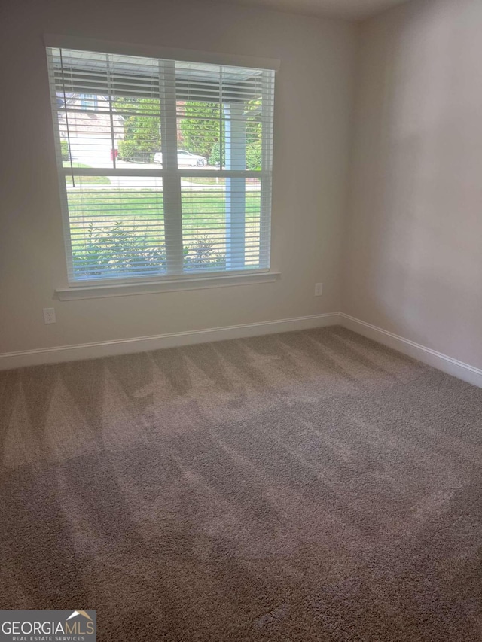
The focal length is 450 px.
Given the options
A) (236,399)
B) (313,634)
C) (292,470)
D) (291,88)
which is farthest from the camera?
(291,88)

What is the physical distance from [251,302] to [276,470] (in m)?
1.94

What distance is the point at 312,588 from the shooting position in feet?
4.98

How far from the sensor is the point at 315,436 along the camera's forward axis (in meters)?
2.41

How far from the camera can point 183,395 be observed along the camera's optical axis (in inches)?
112

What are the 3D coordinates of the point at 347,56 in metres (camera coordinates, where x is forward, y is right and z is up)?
(3.67, 0.86, 2.14)

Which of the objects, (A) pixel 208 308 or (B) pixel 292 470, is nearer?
(B) pixel 292 470

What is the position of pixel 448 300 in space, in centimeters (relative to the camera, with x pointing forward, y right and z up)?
(314, 144, 14)

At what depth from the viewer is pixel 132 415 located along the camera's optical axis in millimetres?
2621

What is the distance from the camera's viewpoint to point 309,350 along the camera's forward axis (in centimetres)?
362

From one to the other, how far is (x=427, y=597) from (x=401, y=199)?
273cm

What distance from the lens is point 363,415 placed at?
264 cm

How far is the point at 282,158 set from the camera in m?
3.64

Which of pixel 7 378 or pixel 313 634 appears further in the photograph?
pixel 7 378

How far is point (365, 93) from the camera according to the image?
3664 mm

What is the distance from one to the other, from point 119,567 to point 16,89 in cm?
277

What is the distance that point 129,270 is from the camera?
11.2 feet

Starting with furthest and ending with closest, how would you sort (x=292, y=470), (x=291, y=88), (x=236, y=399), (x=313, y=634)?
1. (x=291, y=88)
2. (x=236, y=399)
3. (x=292, y=470)
4. (x=313, y=634)

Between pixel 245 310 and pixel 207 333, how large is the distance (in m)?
0.39

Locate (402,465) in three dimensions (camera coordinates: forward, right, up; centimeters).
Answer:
(217, 77, -69)

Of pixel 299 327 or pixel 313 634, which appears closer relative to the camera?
pixel 313 634

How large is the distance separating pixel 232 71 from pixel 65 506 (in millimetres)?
3058

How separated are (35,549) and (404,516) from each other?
1.43 meters
